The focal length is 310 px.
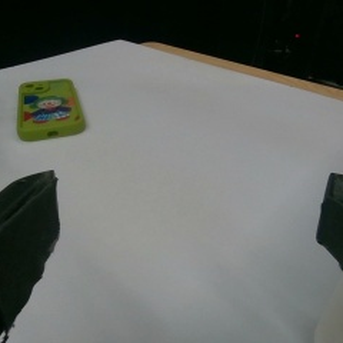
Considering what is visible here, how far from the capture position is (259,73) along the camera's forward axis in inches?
22.41

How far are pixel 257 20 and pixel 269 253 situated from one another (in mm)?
1491

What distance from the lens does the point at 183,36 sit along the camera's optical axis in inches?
62.87

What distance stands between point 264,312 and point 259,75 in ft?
1.532

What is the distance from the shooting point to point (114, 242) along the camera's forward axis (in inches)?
9.03

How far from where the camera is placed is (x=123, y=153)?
321mm

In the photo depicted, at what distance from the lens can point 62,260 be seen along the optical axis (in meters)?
0.215

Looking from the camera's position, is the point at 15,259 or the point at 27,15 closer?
the point at 15,259

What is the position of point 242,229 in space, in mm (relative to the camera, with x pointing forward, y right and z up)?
(241, 54, -44)

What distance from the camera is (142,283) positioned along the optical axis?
0.202 metres

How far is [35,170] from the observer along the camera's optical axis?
11.64 inches

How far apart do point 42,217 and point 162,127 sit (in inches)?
11.67

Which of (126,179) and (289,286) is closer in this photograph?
(289,286)

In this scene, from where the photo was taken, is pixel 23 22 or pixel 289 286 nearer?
pixel 289 286

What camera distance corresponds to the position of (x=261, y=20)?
145.1 centimetres

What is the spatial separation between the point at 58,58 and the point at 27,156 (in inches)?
13.24

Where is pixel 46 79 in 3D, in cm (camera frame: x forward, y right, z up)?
(48.7, -20.1, 14.8)
